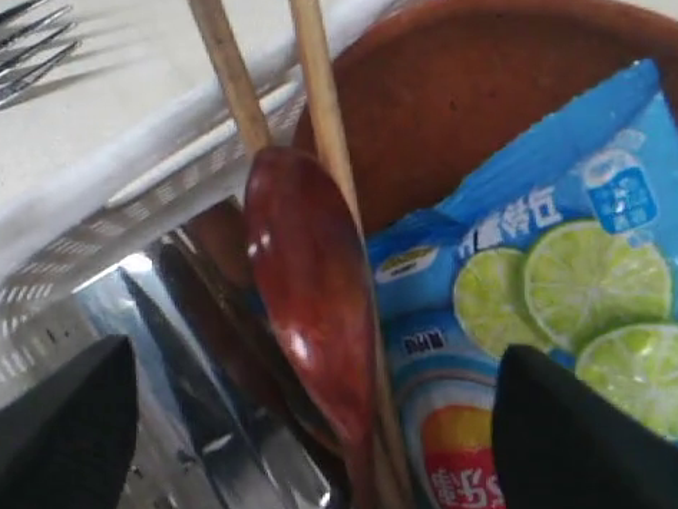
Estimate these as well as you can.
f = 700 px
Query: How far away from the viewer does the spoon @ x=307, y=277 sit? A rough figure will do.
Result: Roughly 13cm
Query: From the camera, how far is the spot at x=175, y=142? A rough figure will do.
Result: Roughly 15cm
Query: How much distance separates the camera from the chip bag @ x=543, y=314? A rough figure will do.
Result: Roughly 14cm
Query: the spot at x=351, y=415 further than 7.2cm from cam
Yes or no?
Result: Yes
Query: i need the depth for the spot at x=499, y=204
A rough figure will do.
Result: Roughly 15cm
